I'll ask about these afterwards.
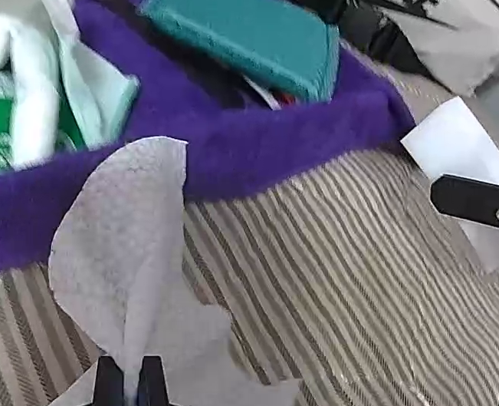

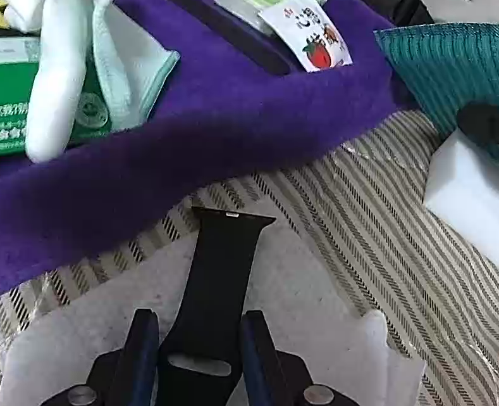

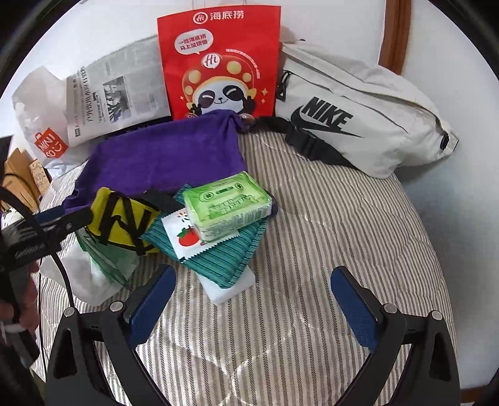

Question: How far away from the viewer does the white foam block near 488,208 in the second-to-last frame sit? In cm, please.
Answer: 18.6cm

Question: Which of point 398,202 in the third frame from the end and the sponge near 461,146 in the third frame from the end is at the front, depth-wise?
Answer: The sponge near 461,146 in the third frame from the end

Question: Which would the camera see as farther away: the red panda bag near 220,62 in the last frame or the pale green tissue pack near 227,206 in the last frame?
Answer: The red panda bag

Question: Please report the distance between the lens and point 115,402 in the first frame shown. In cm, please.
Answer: 9.2cm

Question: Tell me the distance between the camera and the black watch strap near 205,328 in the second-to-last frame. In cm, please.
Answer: 11.9cm

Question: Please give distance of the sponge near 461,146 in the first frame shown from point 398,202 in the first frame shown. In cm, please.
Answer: 8.7cm

